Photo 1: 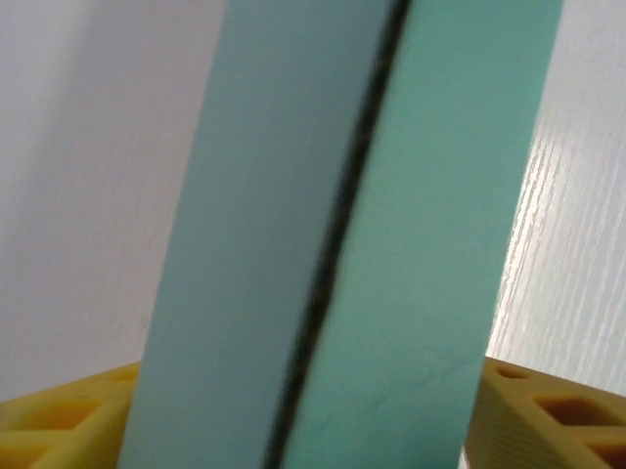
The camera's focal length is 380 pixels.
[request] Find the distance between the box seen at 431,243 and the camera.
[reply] about 5.4 cm
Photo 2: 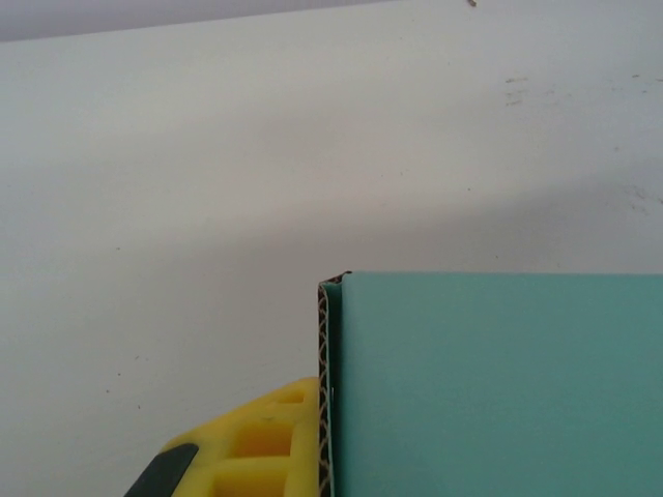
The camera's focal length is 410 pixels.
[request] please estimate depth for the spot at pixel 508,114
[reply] about 31.8 cm
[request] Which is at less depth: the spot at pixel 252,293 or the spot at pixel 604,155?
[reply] the spot at pixel 252,293
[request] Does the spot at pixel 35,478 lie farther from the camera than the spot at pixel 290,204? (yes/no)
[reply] no
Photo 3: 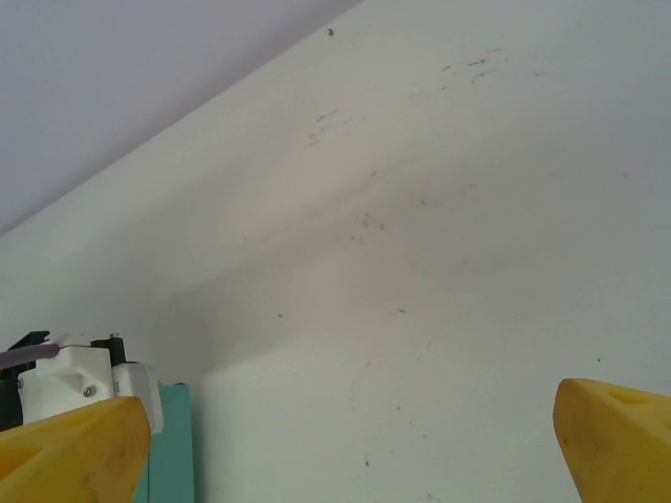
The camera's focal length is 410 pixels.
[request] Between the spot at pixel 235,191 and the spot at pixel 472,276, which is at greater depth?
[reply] the spot at pixel 235,191
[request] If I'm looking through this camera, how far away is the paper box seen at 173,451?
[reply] about 28.5 cm
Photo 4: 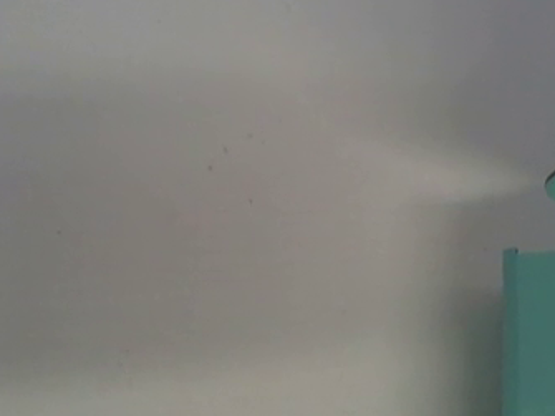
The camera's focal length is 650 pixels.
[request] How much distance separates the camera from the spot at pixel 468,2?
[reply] about 27.3 cm
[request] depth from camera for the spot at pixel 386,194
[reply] about 23.4 cm
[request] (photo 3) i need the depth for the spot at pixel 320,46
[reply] about 43.9 cm
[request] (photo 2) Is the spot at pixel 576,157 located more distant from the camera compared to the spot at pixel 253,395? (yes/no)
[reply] yes
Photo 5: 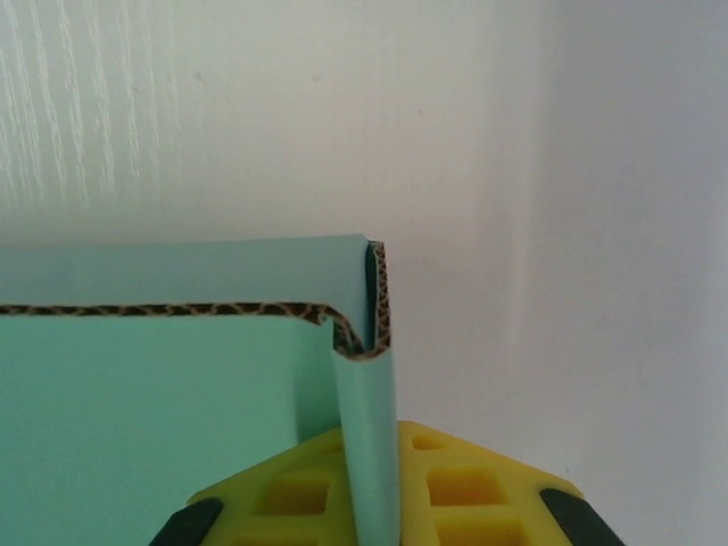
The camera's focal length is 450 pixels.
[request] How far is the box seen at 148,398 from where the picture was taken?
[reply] about 11.6 cm
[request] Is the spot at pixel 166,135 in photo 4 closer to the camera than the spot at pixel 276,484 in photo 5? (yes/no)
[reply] no
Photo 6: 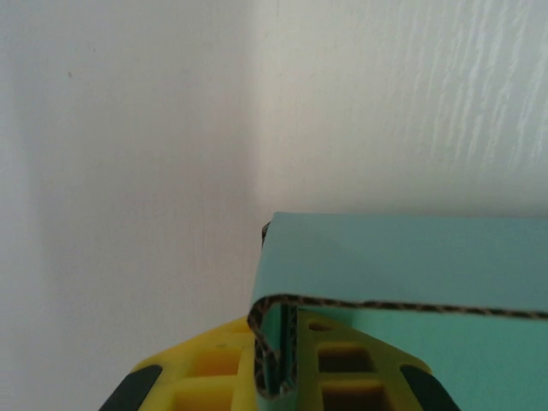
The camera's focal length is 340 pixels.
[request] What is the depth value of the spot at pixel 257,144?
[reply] about 9.6 cm
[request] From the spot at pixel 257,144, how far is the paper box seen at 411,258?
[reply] about 5.1 cm
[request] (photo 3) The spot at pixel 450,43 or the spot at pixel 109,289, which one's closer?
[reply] the spot at pixel 450,43
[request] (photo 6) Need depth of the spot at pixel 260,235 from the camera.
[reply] about 10.3 cm
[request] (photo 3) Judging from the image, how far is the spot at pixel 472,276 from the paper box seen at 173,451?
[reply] about 23.7 cm
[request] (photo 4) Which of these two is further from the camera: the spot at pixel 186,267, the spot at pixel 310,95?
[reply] the spot at pixel 310,95
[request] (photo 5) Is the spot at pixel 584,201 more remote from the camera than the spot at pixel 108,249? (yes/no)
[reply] yes
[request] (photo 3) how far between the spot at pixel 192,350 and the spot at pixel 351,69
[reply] about 30.2 cm
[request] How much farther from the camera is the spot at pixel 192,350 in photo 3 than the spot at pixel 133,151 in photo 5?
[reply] 25.5 cm
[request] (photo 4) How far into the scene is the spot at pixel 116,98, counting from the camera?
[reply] about 22.1 cm
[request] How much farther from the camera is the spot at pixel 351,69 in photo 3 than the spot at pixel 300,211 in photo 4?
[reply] 17.6 cm
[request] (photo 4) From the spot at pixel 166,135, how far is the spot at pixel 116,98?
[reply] about 2.0 cm
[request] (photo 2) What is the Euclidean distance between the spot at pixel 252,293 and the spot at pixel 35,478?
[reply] about 12.1 cm
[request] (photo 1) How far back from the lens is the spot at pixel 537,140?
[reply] about 15.8 cm
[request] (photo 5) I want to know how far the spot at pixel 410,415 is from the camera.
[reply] about 13.9 cm
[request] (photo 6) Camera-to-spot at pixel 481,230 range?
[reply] about 7.8 cm
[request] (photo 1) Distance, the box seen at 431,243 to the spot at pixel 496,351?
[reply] about 12.7 cm
